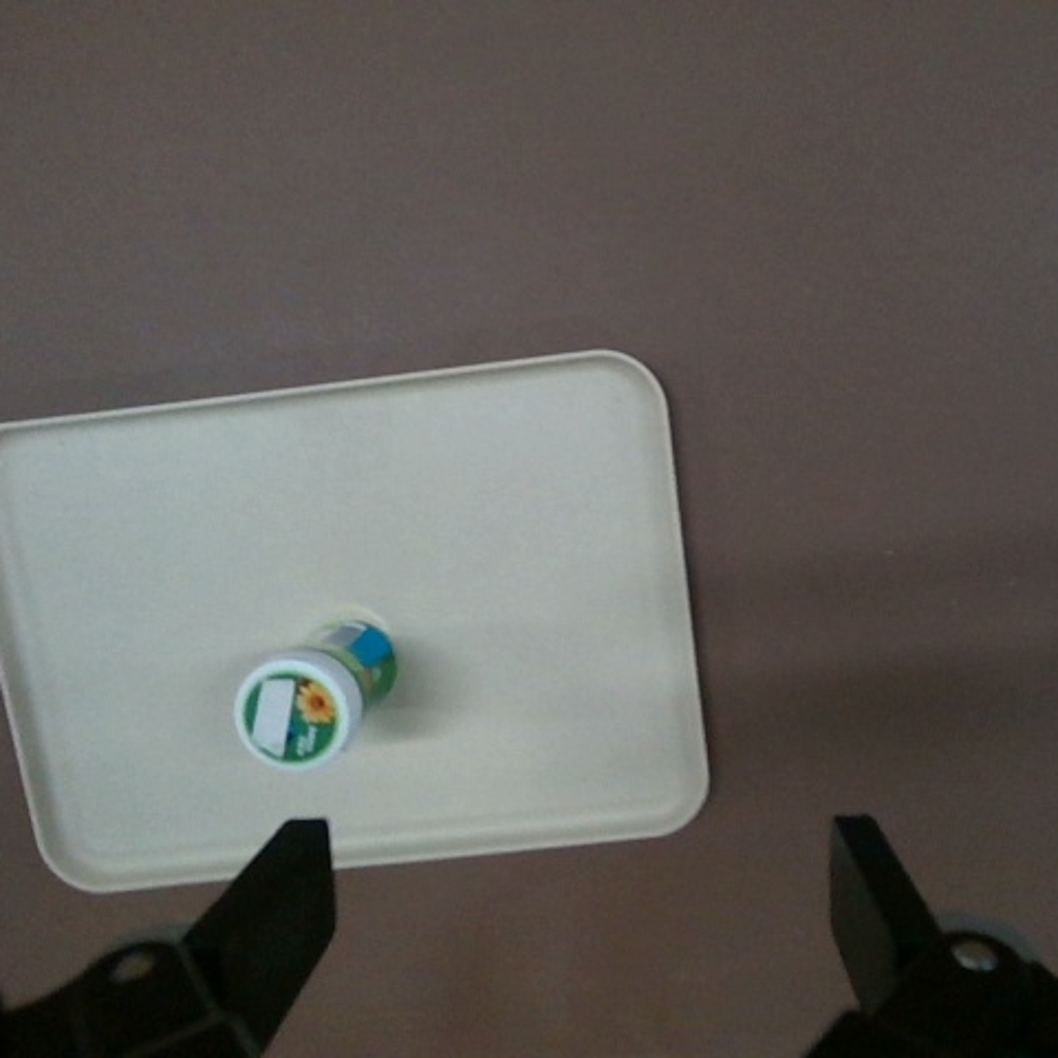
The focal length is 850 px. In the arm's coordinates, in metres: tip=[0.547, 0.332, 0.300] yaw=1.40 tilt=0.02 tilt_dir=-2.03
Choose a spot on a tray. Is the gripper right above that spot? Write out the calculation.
Tray: pixel (474, 508)
Spot straight below the gripper: (634, 558)
Offset right in the image ≈ -0.085 m
Offset up in the image ≈ 0.030 m
Image right, in the arm's axes = (cos(yaw), sin(yaw)) = (cos(1.40), sin(1.40)) = (0.170, 0.985)
Image up, in the arm's axes = (-sin(yaw), cos(yaw)) = (-0.985, 0.170)
Move = offset right × image right + offset up × image up = -0.085 × (0.170, 0.985) + 0.030 × (-0.985, 0.170) = (-0.044, -0.079) m
New position = tip + move = (0.547, 0.332) + (-0.044, -0.079) = (0.503, 0.253) m
Distance to move = √((-0.044)² + (-0.079)²) = 0.090 m
Lined up (within 0.02 m)? 0.090 ≥ 0.02, so no
